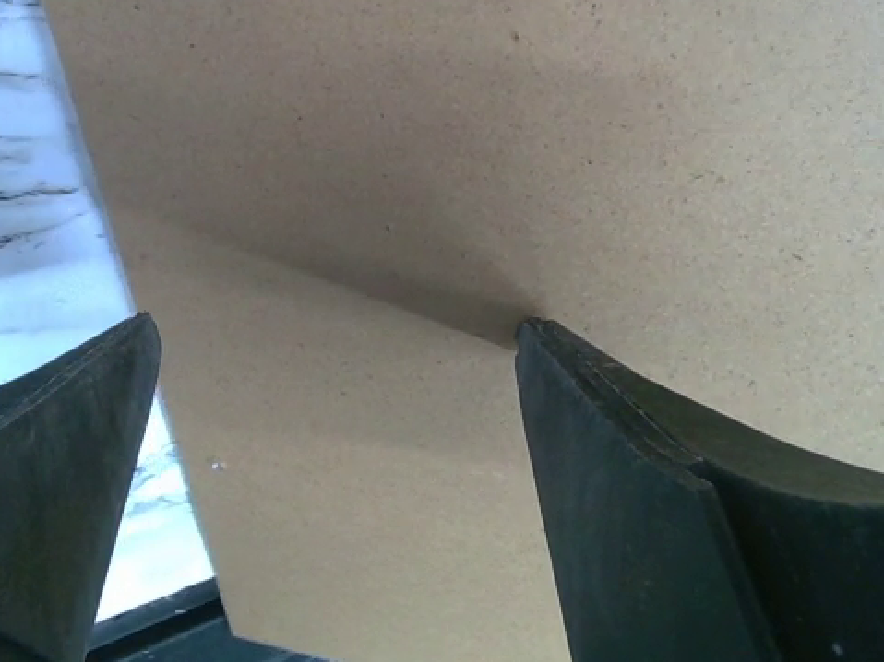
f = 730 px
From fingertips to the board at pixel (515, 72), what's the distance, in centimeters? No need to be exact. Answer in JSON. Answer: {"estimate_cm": 6}
